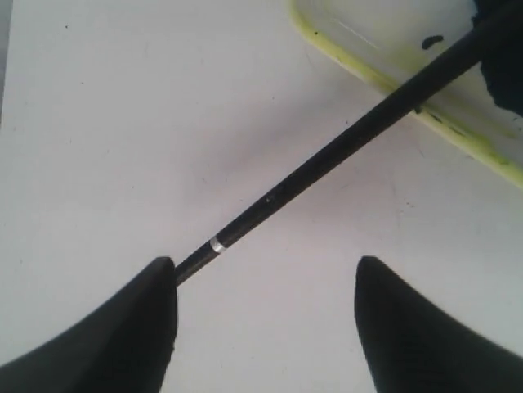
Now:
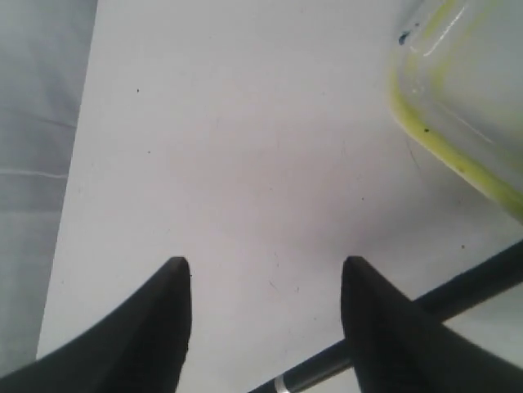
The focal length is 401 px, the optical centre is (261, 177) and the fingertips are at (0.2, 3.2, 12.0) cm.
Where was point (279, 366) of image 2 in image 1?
[214, 230]
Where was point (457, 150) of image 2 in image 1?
[337, 45]
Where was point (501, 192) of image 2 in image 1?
[366, 71]
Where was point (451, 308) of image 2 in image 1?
[332, 161]
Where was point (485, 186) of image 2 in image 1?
[355, 69]
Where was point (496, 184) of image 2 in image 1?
[363, 66]
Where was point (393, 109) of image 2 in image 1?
[292, 18]
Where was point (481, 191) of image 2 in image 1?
[353, 73]
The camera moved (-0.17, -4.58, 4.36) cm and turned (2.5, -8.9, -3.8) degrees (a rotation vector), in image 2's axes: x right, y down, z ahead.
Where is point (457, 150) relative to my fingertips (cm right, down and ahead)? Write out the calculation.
Match in image 1: (337, 45)
Lens distortion: small
Corrected for the turn = (337, 45) rotated by (-2.5, 8.9, 3.8) degrees = (411, 66)
Disparity in y = 66 - 150 = -84 px
Pixels from centre = 66 - 177 = -111 px
Depth = (focal length * move down - pixels from centre * move ahead) / disparity = (401 * (-4.58) - (-111) * 4.36) / (-84) = (-1836.58 - (-483.96)) / (-84) = -1352.62 / (-84) = 16.1 cm
Right of the camera = (x - centre x) * depth / focal length = (457 - 261) * 16.1 / 401 = 7.9 cm
Down from the camera = (y - centre y) * depth / focal length = (150 - 177) * 16.1 / 401 = -1.1 cm
Offset = (right, down, depth) - fingertips = (7.9, -1.1, 16.1) - (0.2, 3.2, 12.0) = (7.7, -4.3, 4.1) cm
Between the fingers? no
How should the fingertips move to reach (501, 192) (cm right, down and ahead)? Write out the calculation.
Match in image 1: (366, 71)
Lens distortion: small
Corrected for the turn = (366, 71) rotated by (-2.5, 8.9, 3.8) degrees = (441, 94)
Disparity in y = 94 - 192 = -98 px
Pixels from centre = 94 - 177 = -83 px
Depth = (focal length * move down - pixels from centre * move ahead) / disparity = (401 * (-4.58) - (-83) * 4.36) / (-98) = (-1836.58 - (-361.88)) / (-98) = -1474.7 / (-98) = 15.0 cm
Right of the camera = (x - centre x) * depth / focal length = (501 - 261) * 15.0 / 401 = 9.0 cm
Down from the camera = (y - centre y) * depth / focal length = (192 - 177) * 15.0 / 401 = 0.6 cm
Offset = (right, down, depth) - fingertips = (9.0, 0.6, 15.0) - (0.2, 3.2, 12.0) = (8.8, -2.6, 3.0) cm
Between the fingers? no
